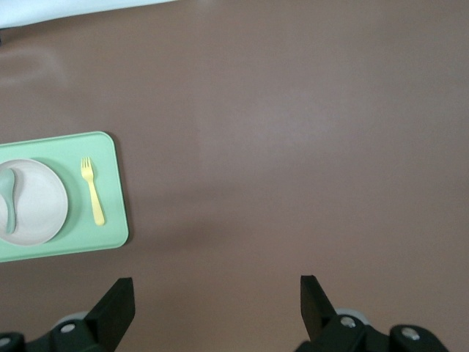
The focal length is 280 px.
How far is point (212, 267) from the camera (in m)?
0.66
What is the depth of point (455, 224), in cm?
63.7
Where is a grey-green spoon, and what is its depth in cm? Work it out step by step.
Pixel: (7, 175)
Opposite edges: (7, 169), (8, 233)
Span in pixels = sqrt((8 - 7)^2 + (233 - 169)^2) = 64 px
Physical span: about 14.6 cm
Distance = focal length * physical span / span in pixels = 280 * 14.6 / 64 = 63.9 cm
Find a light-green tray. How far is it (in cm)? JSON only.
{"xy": [61, 153], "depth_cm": 63.3}
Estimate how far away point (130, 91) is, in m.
0.62
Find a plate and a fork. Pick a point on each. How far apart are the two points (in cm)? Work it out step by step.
Plate: at (39, 194), depth: about 63.7 cm
Fork: at (86, 169), depth: about 63.3 cm
Offset across the image: about 12.4 cm
Depth offset = 63.7 - 63.3 = 0.4 cm
Straight-line distance = sqrt(offset across the image^2 + depth offset^2) = sqrt(12.4^2 + 0.4^2) = 12.4 cm
